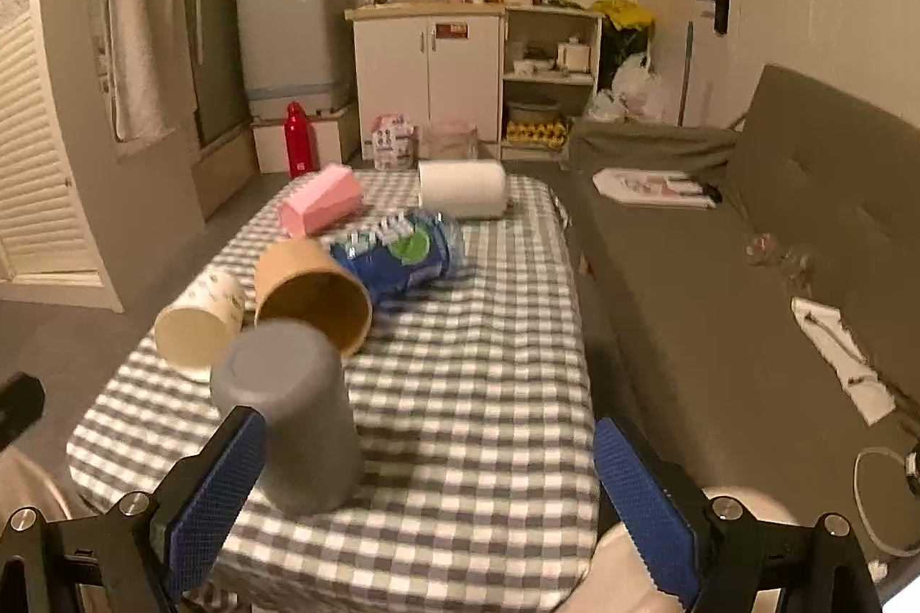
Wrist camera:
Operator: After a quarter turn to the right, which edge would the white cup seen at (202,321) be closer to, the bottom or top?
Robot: Top
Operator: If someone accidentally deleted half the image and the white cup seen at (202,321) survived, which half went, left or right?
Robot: Right
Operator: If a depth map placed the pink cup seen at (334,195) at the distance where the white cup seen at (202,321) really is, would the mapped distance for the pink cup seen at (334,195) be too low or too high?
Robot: Too low
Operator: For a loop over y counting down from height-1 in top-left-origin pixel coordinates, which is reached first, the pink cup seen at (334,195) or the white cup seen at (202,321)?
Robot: The white cup
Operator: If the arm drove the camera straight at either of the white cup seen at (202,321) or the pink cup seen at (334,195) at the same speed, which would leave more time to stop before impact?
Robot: The pink cup
